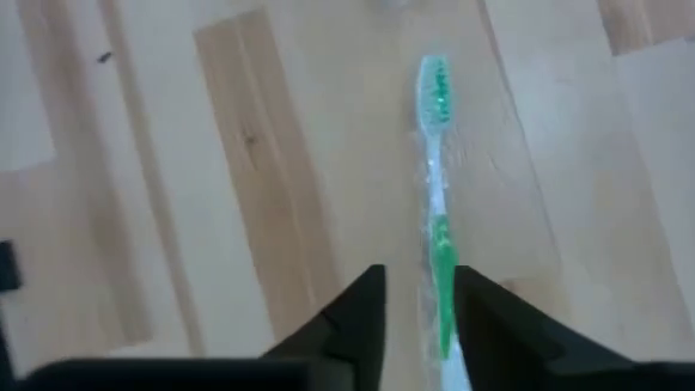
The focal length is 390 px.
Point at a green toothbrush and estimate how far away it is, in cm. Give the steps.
Pixel: (434, 89)
Edges: (432, 55), (443, 357)
Apparent size = √((443 - 432)² + (357 - 55)²) = 302 px
Real size ≈ 13.3 cm
Depth = focal length · real size / apparent size = 390 · 13.3 / 302 = 17.2 cm
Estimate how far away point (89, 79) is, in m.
0.192
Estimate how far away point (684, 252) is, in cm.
15.8
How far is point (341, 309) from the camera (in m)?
0.077
